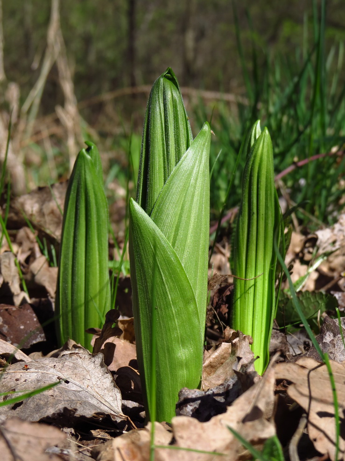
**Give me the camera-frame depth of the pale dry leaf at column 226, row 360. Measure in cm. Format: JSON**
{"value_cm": 35.2}

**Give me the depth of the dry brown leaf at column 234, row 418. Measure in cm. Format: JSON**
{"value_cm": 29.0}

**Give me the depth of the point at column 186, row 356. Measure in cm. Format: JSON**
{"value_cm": 31.4}

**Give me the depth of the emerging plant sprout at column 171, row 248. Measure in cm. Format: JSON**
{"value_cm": 30.2}

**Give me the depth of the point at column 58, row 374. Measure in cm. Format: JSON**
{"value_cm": 34.8}

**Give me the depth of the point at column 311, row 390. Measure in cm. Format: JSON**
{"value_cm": 30.5}

